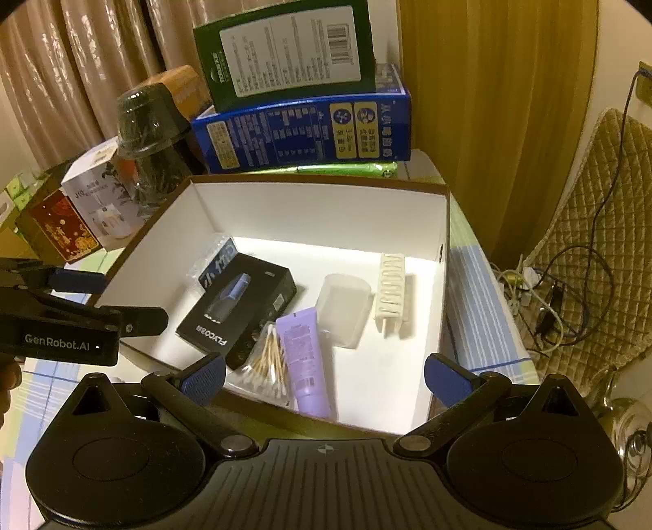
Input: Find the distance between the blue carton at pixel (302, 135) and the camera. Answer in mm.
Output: In camera coordinates, the blue carton at pixel (302, 135) has a depth of 343 mm.
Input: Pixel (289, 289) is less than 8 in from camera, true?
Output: No
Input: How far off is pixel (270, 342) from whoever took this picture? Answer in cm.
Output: From the viewpoint of this photo, pixel (270, 342) is 30.8 cm away.
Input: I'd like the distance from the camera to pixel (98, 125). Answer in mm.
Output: Pixel (98, 125) has a depth from the camera of 1064 mm.
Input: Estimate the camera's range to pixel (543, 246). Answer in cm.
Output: The z-distance from the camera to pixel (543, 246) is 67.0 cm.
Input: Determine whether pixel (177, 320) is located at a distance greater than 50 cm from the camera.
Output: No
